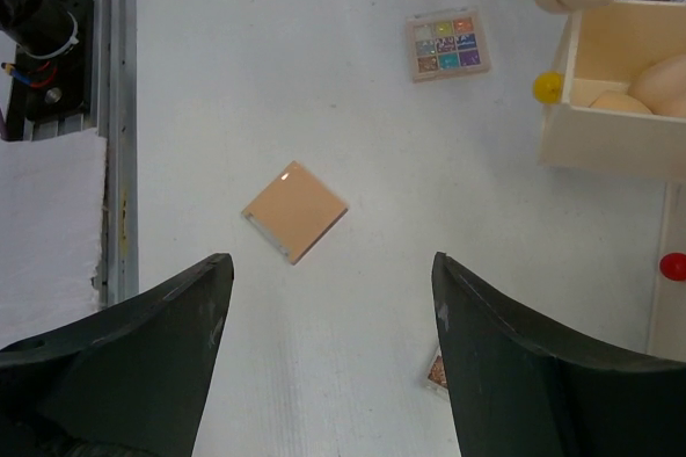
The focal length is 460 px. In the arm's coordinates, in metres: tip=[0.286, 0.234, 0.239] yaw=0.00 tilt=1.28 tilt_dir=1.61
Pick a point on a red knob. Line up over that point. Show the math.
Red knob: pixel (676, 265)
Where the gripper would land: (379, 344)
Gap right in the picture ≈ 0.202 m
Gap up in the picture ≈ 0.043 m
Picture right, in the arm's axes = (cos(yaw), sin(yaw)) = (cos(0.00), sin(0.00)) = (1.000, 0.000)
Picture up, in the arm's axes = (-sin(yaw), cos(yaw)) = (0.000, 1.000)
Move = gap right × picture right + gap up × picture up = 0.202 × (1.000, 0.000) + 0.043 × (0.000, 1.000) = (0.202, 0.043) m
Target = tip + move = (0.286, 0.234) + (0.202, 0.043) = (0.488, 0.277) m
Length of the move = √(0.202² + 0.043²) = 0.207 m
Lined up before moving (within 0.02 m)? 0.207 ≥ 0.02, so no
